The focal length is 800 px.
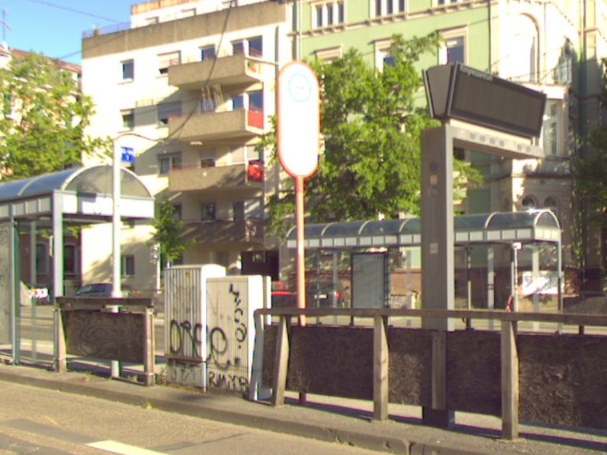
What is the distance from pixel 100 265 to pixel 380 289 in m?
29.2

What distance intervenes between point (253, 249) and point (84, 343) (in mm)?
30986

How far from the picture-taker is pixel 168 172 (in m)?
46.3

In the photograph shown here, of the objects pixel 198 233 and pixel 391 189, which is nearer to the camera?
pixel 391 189

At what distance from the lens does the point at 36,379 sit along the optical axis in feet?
37.0

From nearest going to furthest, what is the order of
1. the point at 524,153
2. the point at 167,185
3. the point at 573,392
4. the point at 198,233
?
the point at 573,392
the point at 524,153
the point at 198,233
the point at 167,185

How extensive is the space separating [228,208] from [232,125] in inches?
178

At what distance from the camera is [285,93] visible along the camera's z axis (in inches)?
330

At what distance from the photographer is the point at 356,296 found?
2325 centimetres

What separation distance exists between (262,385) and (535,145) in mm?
3857

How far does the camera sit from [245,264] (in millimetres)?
46279

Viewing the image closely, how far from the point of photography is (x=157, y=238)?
46.0 meters

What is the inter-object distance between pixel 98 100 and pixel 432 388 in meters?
44.9

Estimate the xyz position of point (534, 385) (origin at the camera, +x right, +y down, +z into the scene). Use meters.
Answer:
(1.83, 1.22, 6.11)

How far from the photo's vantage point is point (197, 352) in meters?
9.32

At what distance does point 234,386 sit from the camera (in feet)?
29.4

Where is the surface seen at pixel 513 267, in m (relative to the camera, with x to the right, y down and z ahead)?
(5.34, 0.98, 19.74)

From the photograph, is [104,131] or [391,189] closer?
[391,189]

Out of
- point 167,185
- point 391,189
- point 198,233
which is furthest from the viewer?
point 167,185

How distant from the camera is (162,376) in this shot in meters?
11.5

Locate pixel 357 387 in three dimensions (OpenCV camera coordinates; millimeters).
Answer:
(523, 1496, 7585)

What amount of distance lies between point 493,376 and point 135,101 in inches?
1700

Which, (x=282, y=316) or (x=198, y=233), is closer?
(x=282, y=316)
